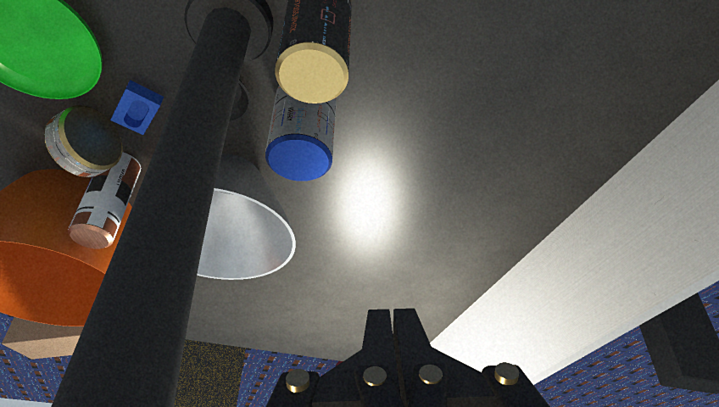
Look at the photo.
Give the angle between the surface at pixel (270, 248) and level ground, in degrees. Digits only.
64

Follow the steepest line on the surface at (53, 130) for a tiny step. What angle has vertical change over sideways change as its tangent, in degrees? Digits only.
66

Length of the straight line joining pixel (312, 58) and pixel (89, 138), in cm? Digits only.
34.2

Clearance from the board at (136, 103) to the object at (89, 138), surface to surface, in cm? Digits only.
1.2

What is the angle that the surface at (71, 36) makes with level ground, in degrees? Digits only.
0

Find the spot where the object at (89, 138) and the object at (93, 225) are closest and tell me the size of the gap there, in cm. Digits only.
1.1

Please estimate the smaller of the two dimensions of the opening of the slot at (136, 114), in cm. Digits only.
2.1

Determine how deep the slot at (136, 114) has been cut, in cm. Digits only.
1.4

